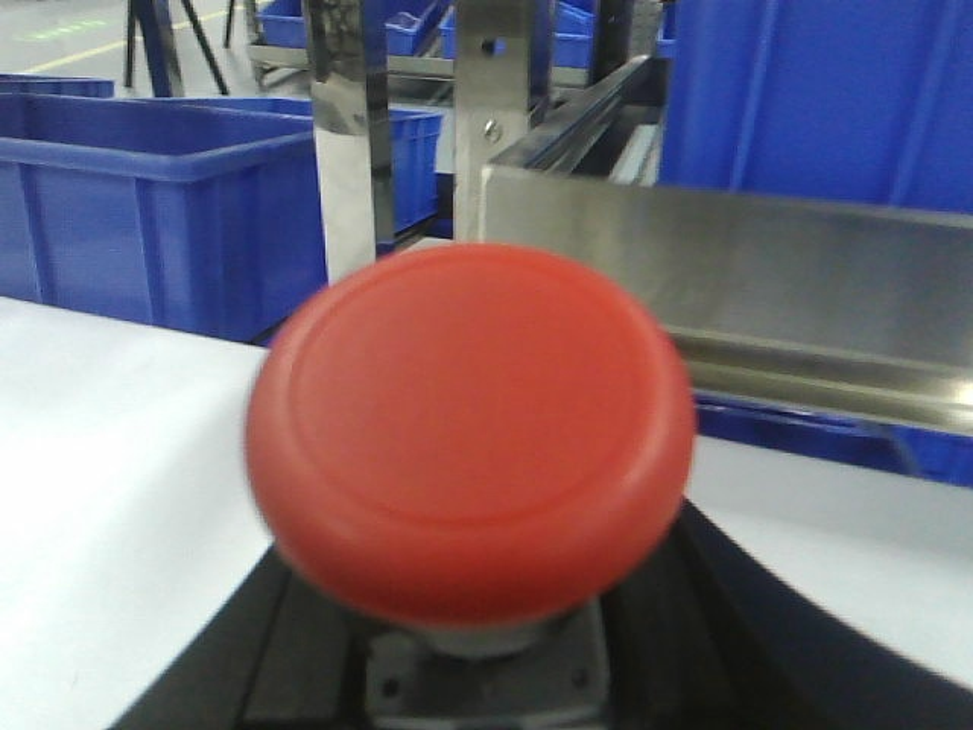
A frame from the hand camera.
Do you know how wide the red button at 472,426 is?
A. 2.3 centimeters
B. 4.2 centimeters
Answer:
B
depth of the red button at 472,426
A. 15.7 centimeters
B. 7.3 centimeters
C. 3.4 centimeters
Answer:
B
